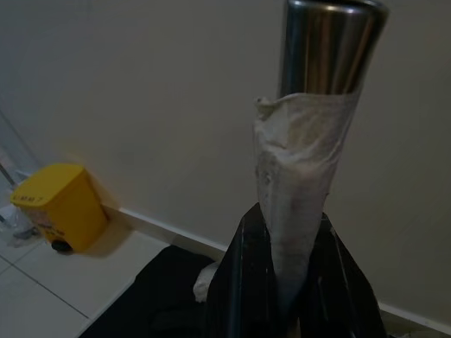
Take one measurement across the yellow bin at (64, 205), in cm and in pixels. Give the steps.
Physical size ≈ 20.1 cm
Edges: (40, 229), (90, 182)
Size in the image = √((90 − 40)² + (229 − 182)²) = 69 px
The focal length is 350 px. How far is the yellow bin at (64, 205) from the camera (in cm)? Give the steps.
Depth = focal length × physical size ÷ size in the image = 350 × 20.1 ÷ 69 = 102.0 cm
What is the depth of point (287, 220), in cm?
6.2
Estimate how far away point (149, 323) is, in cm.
84.4
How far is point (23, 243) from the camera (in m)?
1.134
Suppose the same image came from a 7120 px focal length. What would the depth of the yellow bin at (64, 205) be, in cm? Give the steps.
Depth = focal length × physical size ÷ size in the image = 7120 × 20.1 ÷ 69 = 2074.1 cm
